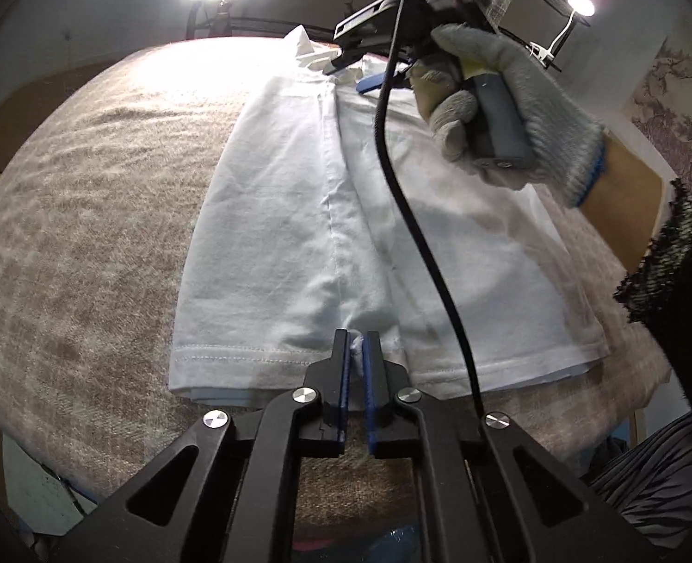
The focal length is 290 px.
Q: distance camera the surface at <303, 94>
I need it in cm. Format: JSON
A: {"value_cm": 24}
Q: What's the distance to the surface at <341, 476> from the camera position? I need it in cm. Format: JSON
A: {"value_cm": 10}
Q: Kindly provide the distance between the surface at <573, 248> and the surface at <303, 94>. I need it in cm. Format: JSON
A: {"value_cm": 33}
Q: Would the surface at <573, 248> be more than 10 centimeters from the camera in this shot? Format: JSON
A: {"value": true}
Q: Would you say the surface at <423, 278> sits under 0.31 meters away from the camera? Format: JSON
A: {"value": true}
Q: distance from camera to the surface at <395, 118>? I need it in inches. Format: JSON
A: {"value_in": 10}
